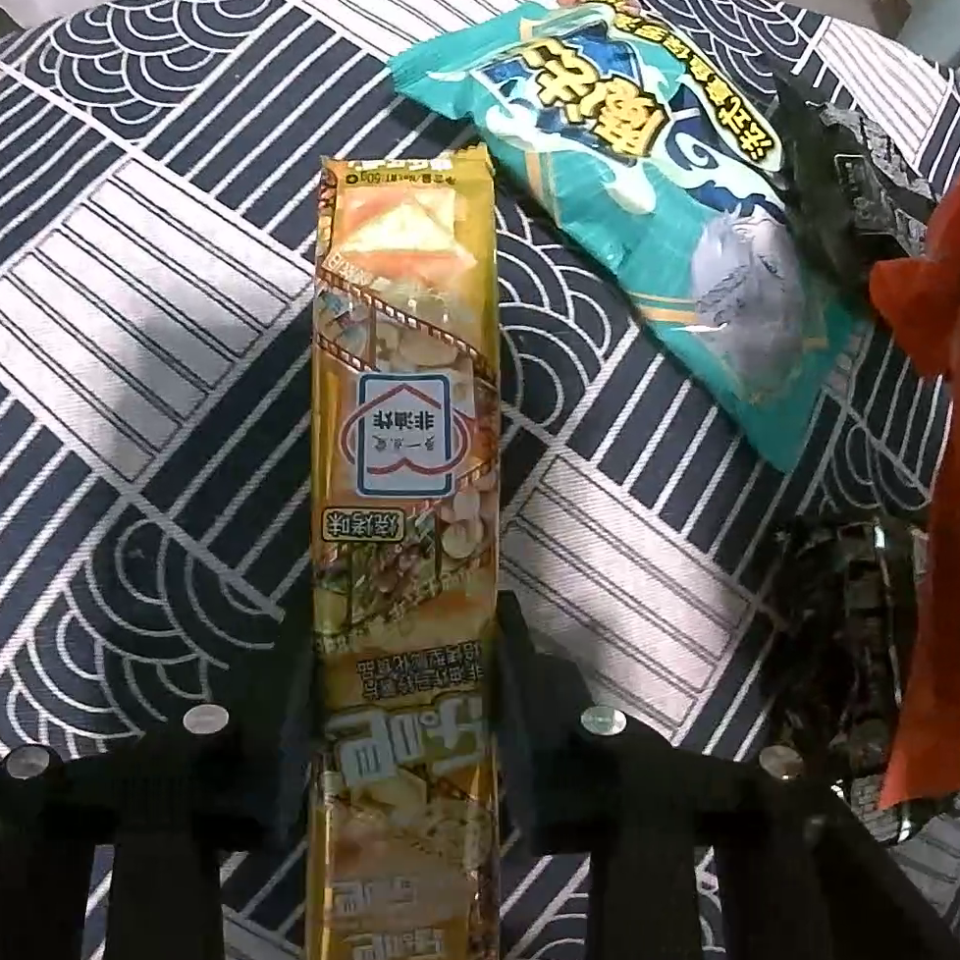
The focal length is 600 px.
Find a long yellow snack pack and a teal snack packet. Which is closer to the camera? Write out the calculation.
Long yellow snack pack: at (405, 402), depth ≈ 10.6 cm
Teal snack packet: at (646, 154), depth ≈ 13.9 cm
Comparison: 10.6 < 13.9
Answer: long yellow snack pack
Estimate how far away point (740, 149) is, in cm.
14.8
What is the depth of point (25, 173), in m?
0.143
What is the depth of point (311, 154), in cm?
15.5
